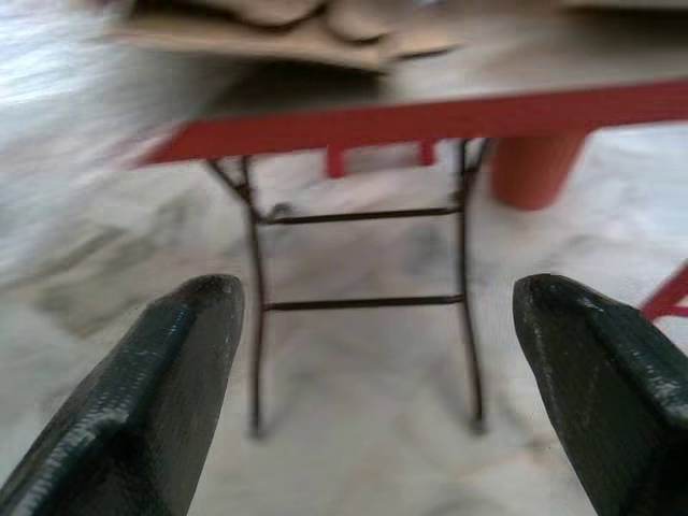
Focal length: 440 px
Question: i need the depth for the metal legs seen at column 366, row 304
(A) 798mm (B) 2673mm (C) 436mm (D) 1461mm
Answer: (A)

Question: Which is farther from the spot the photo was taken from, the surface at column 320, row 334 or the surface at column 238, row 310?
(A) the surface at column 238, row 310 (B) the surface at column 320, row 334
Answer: (B)

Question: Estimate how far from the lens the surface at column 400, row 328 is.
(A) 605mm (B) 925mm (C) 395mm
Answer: (B)

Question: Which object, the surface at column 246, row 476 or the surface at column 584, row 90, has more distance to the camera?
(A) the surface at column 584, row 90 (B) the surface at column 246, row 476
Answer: (B)

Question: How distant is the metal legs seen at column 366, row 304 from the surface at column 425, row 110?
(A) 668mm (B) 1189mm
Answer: (A)

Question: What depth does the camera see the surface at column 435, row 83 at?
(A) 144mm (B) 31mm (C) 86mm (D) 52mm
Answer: (A)

